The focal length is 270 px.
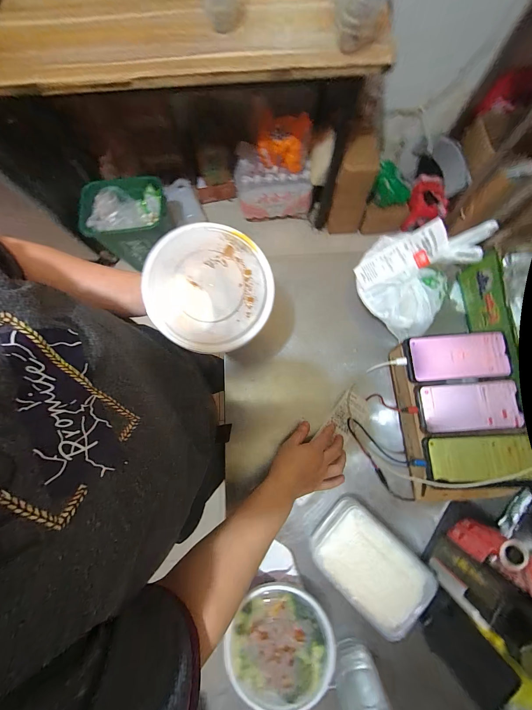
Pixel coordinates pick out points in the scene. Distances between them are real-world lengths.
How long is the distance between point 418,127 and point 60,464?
1475 mm

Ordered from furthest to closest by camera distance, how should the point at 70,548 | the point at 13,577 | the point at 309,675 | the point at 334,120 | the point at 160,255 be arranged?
the point at 334,120 > the point at 309,675 > the point at 160,255 > the point at 70,548 > the point at 13,577

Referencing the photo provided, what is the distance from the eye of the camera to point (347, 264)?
608mm

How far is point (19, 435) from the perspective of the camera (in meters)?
0.175

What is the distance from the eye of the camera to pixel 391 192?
115.5cm

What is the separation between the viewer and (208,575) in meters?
0.316

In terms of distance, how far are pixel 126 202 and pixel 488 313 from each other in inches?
50.85

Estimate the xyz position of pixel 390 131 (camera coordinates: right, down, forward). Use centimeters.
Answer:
(50.1, -89.6, 106.7)

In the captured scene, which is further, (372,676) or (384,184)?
(384,184)

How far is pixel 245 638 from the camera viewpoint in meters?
0.405

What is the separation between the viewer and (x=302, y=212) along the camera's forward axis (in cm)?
134.3

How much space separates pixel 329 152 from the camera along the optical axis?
107.1 cm

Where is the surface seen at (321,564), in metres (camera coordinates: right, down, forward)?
(0.087, 0.330, 0.418)

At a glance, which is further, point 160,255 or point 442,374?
point 442,374

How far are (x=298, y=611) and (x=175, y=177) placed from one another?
5.594 ft

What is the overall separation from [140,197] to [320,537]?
1.323 metres

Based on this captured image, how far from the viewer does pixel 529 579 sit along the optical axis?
40.2 centimetres

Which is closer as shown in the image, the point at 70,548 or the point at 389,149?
the point at 70,548

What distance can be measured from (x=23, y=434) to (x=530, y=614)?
0.570 meters

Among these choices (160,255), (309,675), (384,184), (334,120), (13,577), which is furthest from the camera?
(384,184)

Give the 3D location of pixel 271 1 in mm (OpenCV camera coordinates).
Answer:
(15, -953, 716)

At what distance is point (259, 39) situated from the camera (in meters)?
0.717

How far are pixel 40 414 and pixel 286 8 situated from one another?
112.1 cm
